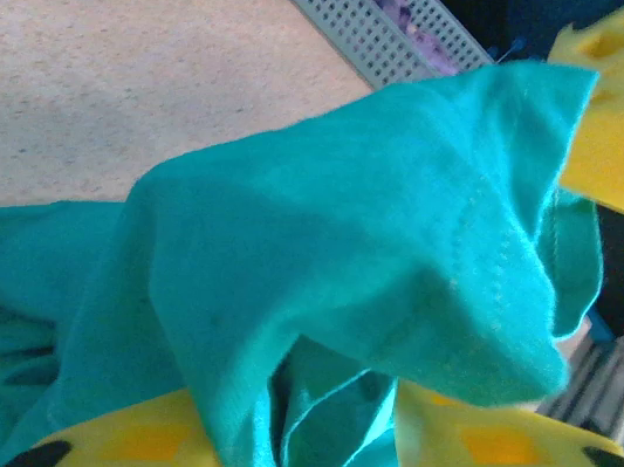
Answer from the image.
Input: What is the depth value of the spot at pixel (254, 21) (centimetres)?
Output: Somewhere near 55.0cm.
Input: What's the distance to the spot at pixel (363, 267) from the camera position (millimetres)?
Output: Estimated at 59mm.
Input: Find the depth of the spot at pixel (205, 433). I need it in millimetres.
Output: Its depth is about 68mm.
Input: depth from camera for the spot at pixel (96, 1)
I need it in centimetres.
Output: 42.3cm or so.
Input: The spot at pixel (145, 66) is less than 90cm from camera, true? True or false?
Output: true
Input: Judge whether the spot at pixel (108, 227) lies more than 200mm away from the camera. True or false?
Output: true
